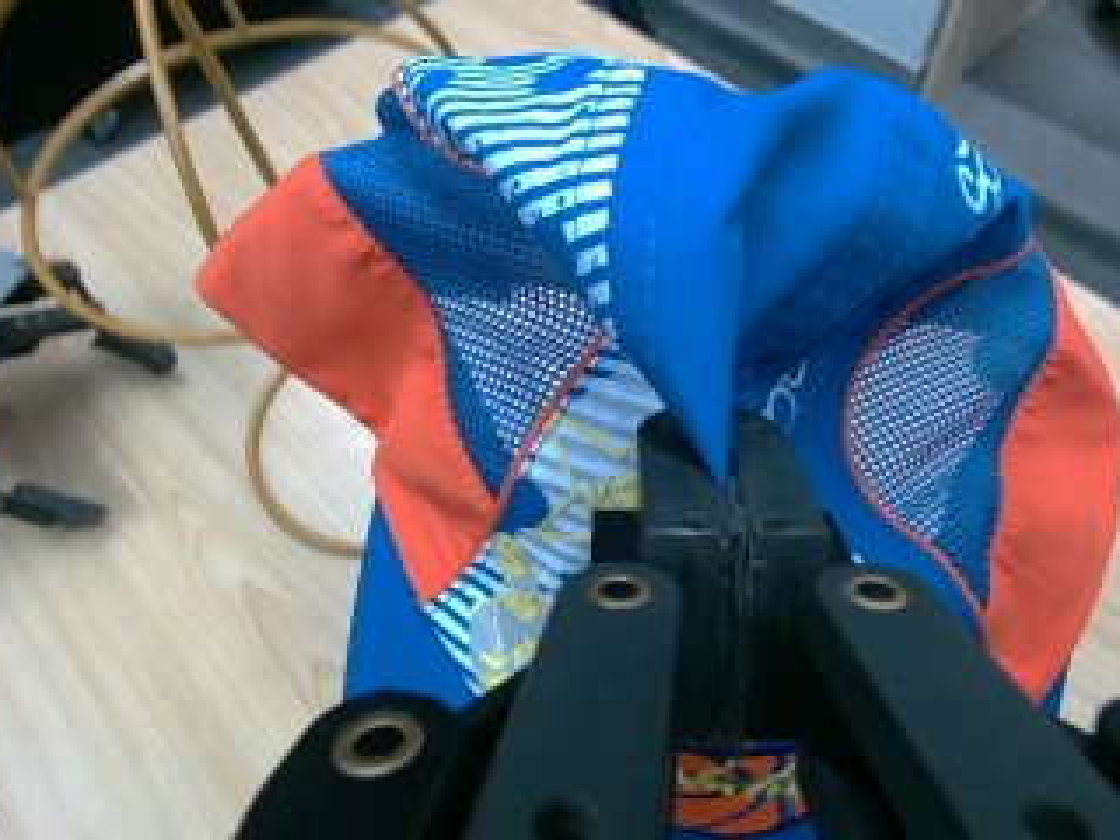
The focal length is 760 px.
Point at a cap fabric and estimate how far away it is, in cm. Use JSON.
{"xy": [617, 239], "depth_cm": 9.4}
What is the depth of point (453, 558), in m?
0.14
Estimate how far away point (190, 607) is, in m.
0.36
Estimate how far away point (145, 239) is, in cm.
49.1
